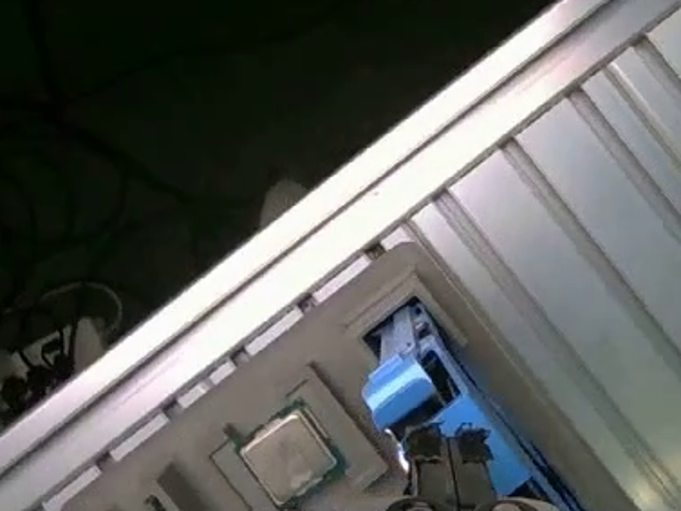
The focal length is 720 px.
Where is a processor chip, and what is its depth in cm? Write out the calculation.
Location: (284, 454)
Edge pixels: (265, 425), (309, 487)
Size in pixels = √((309 - 265)² + (487 - 425)²) = 76 px
Actual size ≈ 3.3 cm
Depth = focal length · actual size / size in pixels = 720 · 3.3 / 76 = 31.3 cm
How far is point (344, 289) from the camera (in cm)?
32.5
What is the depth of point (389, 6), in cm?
115.3
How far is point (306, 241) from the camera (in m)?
0.33
